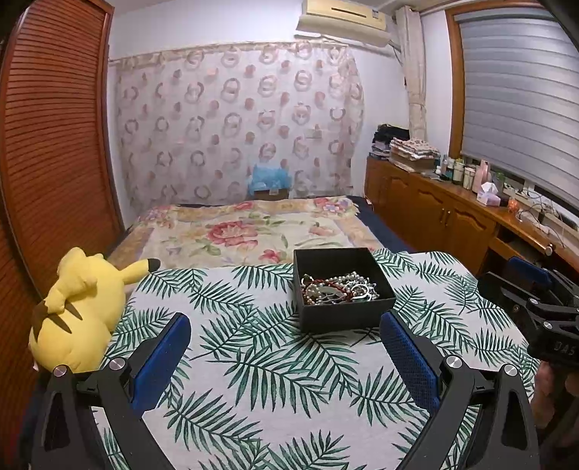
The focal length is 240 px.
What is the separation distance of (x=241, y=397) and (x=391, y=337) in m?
0.205

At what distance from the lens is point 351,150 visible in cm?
214.9

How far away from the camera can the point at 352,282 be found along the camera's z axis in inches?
13.84

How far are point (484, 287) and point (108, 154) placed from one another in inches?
98.46

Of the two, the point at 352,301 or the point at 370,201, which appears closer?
the point at 352,301

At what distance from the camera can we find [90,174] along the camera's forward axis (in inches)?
32.43

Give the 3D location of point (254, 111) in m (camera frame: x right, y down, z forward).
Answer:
(-0.304, -1.096, 1.873)

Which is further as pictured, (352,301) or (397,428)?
(352,301)

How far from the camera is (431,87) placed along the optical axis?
1.572 m

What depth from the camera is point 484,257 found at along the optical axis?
3.264 ft

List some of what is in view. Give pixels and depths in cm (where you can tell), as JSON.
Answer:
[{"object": "yellow plush toy", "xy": [75, 312]}, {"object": "floral cover", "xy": [247, 231], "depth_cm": 119.8}, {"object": "black open box", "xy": [344, 319], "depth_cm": 29.1}, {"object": "palm-leaf cloth", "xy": [247, 369], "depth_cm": 24.9}]

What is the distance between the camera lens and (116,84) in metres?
1.401

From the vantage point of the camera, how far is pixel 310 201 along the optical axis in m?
1.564

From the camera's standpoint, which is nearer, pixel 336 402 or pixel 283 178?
pixel 336 402

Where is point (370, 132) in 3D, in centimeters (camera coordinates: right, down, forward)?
(81.3, -104.4, 212.9)

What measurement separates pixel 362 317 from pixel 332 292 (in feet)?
0.233

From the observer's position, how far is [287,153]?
210.4 centimetres

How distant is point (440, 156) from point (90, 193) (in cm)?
243.8
